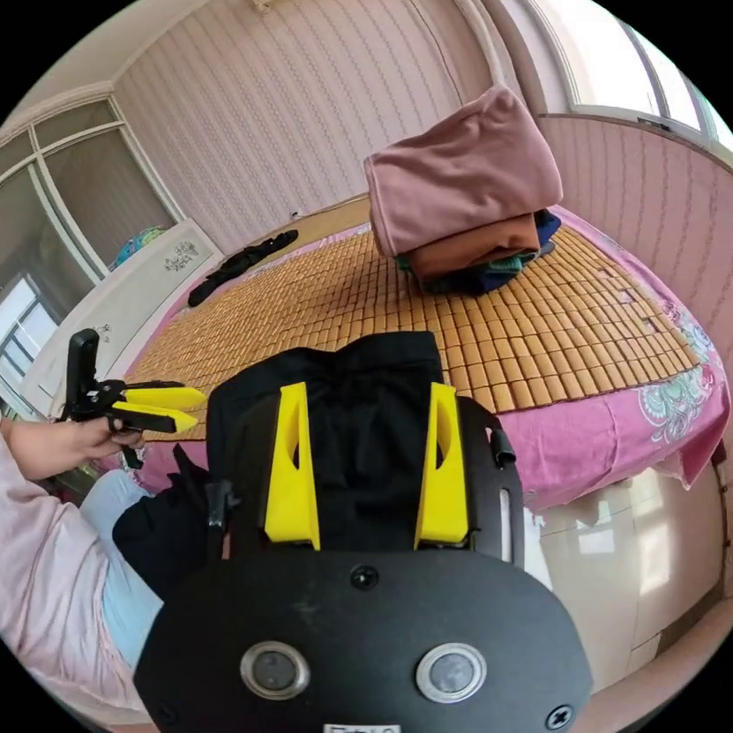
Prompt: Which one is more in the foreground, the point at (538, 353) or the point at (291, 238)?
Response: Of the point at (291, 238) and the point at (538, 353), the one nearer the lens is the point at (538, 353).

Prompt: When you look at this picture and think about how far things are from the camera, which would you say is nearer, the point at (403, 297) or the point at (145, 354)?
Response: Between the point at (403, 297) and the point at (145, 354), the one closer to the camera is the point at (403, 297).

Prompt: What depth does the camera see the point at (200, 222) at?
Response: Relative to the camera, the point at (200, 222) sits at a depth of 161.9 cm.

